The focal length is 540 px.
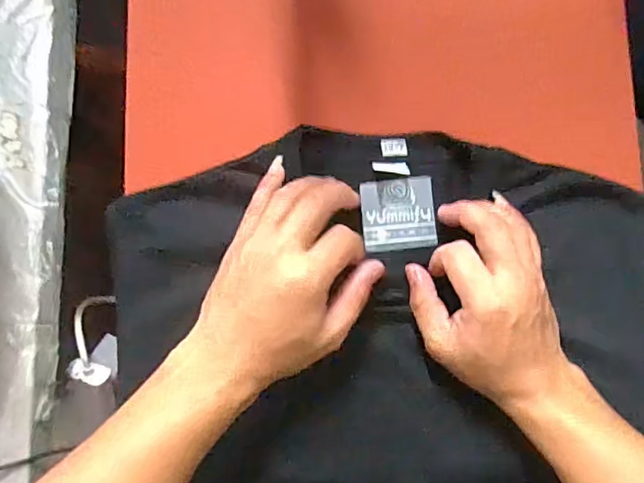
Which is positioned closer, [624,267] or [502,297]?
[502,297]

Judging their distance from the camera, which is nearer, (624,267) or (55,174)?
(624,267)

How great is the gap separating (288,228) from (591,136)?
0.858ft

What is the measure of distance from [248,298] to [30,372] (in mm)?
308

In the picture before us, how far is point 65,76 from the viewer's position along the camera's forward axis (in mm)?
603

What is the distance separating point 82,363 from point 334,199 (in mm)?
392

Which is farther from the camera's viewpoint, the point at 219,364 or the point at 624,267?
the point at 624,267

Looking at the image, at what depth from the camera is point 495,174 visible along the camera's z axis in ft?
1.321

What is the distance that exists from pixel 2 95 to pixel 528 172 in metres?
0.508

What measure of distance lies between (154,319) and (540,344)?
27.4 centimetres

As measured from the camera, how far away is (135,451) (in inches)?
12.18

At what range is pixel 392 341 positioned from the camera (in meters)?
0.398

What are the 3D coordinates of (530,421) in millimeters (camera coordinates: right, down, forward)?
(135, 117, 332)

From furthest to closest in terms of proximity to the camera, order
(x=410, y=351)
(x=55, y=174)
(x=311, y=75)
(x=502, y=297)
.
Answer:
1. (x=55, y=174)
2. (x=311, y=75)
3. (x=410, y=351)
4. (x=502, y=297)

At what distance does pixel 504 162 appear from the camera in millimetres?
403

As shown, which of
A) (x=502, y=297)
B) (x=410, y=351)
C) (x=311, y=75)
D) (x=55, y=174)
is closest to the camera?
(x=502, y=297)

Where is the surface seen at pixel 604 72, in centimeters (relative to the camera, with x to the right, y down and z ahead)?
(22.8, -13.7, 40.9)

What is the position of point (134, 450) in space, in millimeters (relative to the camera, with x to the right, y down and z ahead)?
(-101, 115, 310)

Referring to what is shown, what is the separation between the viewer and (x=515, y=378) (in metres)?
0.332

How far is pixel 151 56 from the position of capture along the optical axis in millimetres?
426

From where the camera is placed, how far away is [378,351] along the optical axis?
399mm

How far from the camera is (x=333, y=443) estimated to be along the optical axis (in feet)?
1.275
